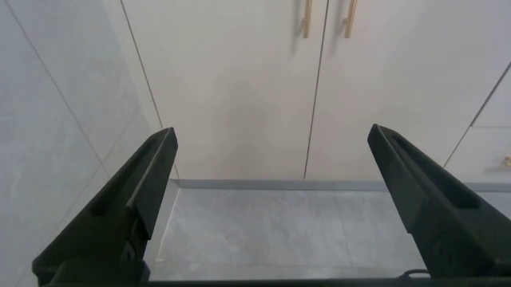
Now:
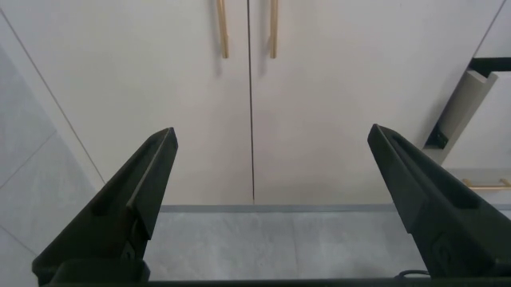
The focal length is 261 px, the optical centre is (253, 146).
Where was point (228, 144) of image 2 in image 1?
[292, 119]
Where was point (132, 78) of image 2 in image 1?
[219, 55]
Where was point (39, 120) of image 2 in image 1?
[134, 92]
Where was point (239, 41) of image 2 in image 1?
[319, 21]
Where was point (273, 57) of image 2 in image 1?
[347, 36]
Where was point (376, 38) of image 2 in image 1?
[439, 20]
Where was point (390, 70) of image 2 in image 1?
[447, 50]
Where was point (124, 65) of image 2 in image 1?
[214, 43]
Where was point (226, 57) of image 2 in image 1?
[306, 37]
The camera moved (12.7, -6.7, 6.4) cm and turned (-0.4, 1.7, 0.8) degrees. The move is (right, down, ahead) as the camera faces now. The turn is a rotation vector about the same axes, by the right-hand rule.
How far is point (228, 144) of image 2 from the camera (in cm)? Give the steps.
In image 1: (292, 119)
Lens distortion: small
Without the rotation = (292, 119) rotated by (0.4, -1.7, -0.8) degrees = (284, 117)
Disparity in x = 284 - 228 = 56 px
Pixels from centre = 284 - 253 = 31 px
Depth = (focal length * move right - pixels from centre * move ahead) / disparity = (261 * 12.7 - 31 * 6.4) / 56 = (3314.7 - 198.4) / 56 = 3116.3 / 56 = 55.6 cm
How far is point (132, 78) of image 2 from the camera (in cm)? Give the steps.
In image 1: (219, 55)
Lens distortion: small
Without the rotation = (219, 55) rotated by (0.4, -1.7, -0.8) degrees = (210, 53)
Disparity in x = 210 - 132 = 78 px
Pixels from centre = 210 - 253 = -43 px
Depth = (focal length * move right - pixels from centre * move ahead) / disparity = (261 * 12.7 - (-43) * 6.4) / 78 = (3314.7 - (-275.2)) / 78 = 3589.9 / 78 = 46.0 cm
